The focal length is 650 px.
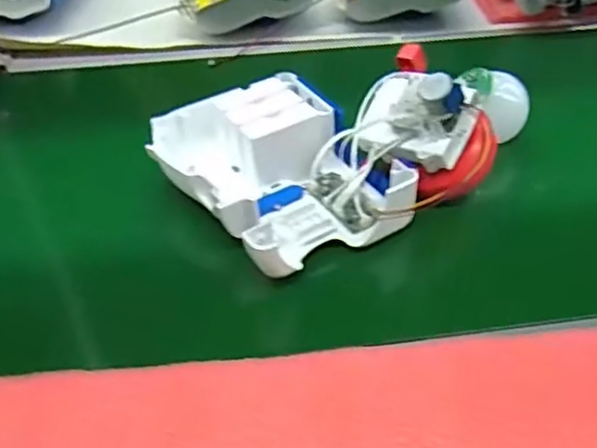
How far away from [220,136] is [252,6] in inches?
9.76

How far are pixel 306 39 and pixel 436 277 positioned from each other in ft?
1.01

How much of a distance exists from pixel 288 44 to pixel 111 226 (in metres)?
0.35

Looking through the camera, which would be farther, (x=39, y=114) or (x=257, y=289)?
(x=39, y=114)

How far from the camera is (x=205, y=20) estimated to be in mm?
726

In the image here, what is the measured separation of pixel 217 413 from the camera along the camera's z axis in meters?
0.37

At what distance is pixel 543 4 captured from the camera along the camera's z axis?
73.2 centimetres

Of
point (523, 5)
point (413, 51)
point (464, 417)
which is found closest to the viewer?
point (464, 417)

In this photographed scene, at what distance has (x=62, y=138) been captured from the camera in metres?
0.79

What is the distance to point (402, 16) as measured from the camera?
2.429ft

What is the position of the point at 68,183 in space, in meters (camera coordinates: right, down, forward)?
(-0.272, -0.047, 0.813)

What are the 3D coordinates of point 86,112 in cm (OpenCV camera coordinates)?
(-24.7, -12.9, 80.5)

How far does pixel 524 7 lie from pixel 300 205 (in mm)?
409

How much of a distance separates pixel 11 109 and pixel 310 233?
1.338 ft

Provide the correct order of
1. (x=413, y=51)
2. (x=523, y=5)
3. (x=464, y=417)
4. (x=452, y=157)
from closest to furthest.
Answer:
(x=464, y=417), (x=452, y=157), (x=413, y=51), (x=523, y=5)

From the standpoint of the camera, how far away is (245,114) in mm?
509

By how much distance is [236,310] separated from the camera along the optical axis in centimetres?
50.8

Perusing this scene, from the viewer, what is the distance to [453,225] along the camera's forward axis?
1.853 ft

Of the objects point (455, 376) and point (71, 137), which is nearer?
point (455, 376)

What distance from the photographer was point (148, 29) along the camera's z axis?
2.383 ft

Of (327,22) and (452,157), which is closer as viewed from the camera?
(452,157)

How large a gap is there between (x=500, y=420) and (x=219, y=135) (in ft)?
1.03

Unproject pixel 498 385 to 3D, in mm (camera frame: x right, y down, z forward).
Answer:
(117, 94, 368)
